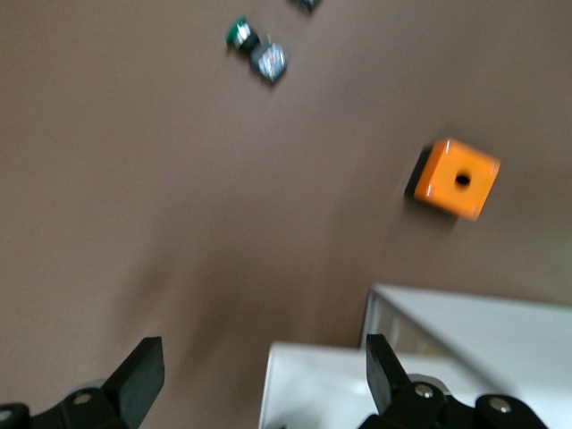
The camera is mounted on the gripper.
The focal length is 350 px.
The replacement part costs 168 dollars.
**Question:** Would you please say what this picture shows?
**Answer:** The picture shows a brown surface with a few small objects and a white object on it, seen past the black fingers of a gripper.

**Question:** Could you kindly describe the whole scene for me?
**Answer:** Two black gripper fingers reach in from the bottom of the view over a plain brown surface. An orange, box-shaped object with a dark spot on its face lies on the right, and a small green and silvery item lies near the top. A white object with raised edges fills the lower right corner.

**Question:** What is the depth value of the orange block at [456, 177]? Answer in a sentence.
**Answer:** The orange block at [456, 177] sits about 43.4 centimetres away.

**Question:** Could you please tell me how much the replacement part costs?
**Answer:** The replacement part costs 168 dollars.

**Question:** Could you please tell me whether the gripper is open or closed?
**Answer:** The gripper is open.

**Question:** Tell me the distance from the camera to the point at [110, 217]. Tell me briefly.
**Answer:** About 45.3 centimetres.

**Question:** Give the depth of the spot at [240, 34] relative to the camera. Answer in a sentence.
**Answer:** I'd say 41.6 centimetres.

